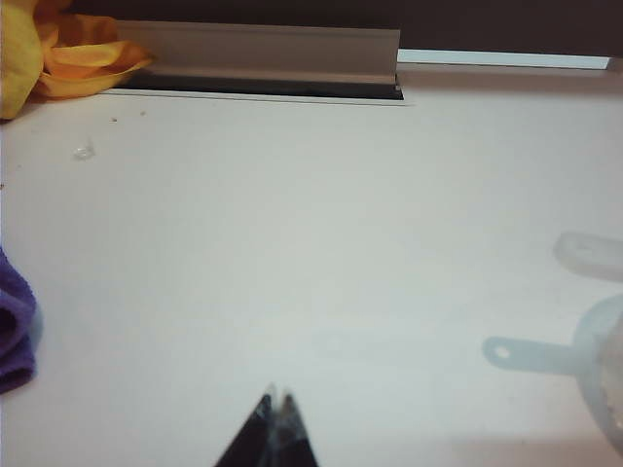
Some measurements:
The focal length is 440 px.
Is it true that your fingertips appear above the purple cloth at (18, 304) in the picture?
no
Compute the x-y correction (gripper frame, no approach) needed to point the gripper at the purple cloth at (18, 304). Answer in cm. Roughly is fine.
15 centimetres to the left; 6 centimetres down
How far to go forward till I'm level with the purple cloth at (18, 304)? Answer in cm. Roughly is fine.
12 centimetres
